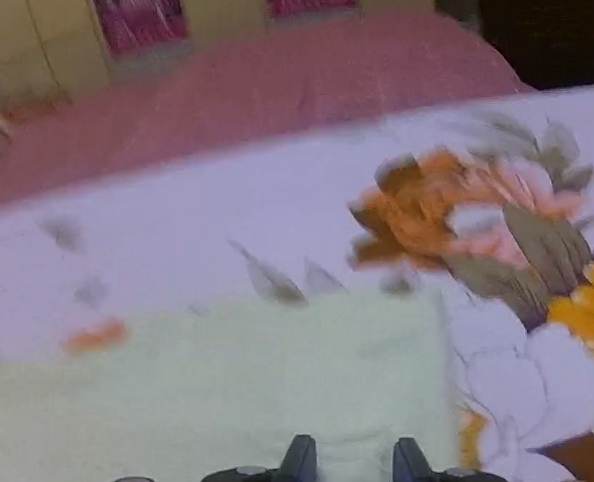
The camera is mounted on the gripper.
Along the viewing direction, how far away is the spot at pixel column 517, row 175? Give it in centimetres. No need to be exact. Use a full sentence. The picture puts the spot at pixel column 517, row 175 at a depth of 29 cm.
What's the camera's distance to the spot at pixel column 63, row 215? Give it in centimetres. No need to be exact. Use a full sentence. Measured from the camera, the spot at pixel column 63, row 215 is 38 cm away.
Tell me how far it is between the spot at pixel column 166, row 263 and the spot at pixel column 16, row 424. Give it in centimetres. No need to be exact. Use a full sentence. The distance separating the spot at pixel column 166, row 263 and the spot at pixel column 16, row 424 is roughly 12 cm.
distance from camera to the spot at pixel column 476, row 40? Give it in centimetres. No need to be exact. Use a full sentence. From where the picture was taken, the spot at pixel column 476, row 40 is about 142 cm away.
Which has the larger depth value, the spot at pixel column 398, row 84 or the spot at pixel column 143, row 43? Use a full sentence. Between the spot at pixel column 398, row 84 and the spot at pixel column 143, row 43, the more distant from the lens is the spot at pixel column 143, row 43.
